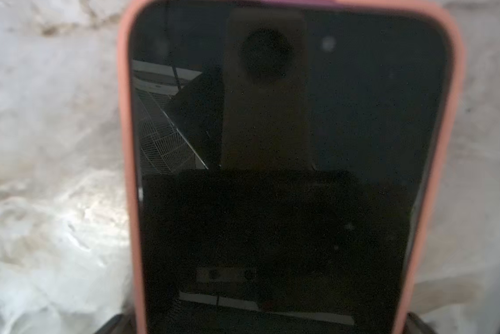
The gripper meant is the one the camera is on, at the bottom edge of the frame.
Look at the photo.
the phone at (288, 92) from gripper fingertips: 7 cm.
